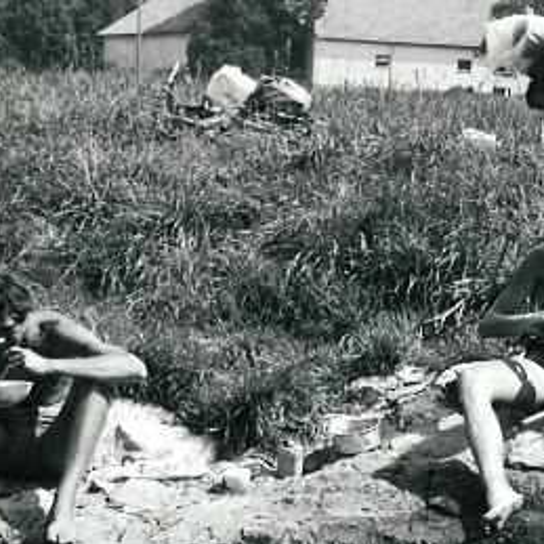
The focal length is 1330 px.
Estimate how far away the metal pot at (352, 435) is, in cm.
679.7
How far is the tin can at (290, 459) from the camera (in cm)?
687.7
